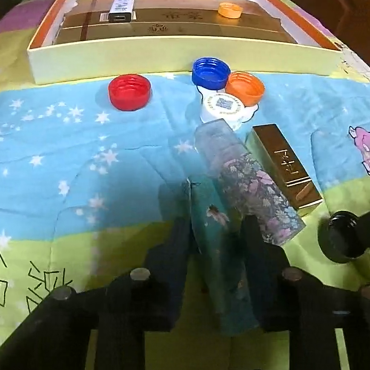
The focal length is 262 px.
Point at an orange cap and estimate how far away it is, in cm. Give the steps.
Location: (245, 88)
Edge pixels: (228, 76), (261, 99)
Size in the image = sqrt((261 - 228)^2 + (99 - 76)^2) = 40 px
True size: about 3.1 cm
Distance = focal length * true size / size in the image = 262 * 3.1 / 40 = 20.3 cm
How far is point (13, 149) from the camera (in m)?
0.129
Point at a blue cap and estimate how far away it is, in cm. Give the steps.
Location: (210, 72)
Edge pixels: (191, 67), (228, 79)
Size in the image = sqrt((228 - 191)^2 + (79 - 67)^2) = 39 px
True size: about 3.0 cm
Distance = focal length * true size / size in the image = 262 * 3.0 / 39 = 20.2 cm
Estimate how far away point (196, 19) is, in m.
0.276
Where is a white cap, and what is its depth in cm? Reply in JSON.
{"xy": [223, 108], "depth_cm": 17.3}
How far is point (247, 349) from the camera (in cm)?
9.4
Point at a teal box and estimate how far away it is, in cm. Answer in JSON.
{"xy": [220, 242], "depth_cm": 11.2}
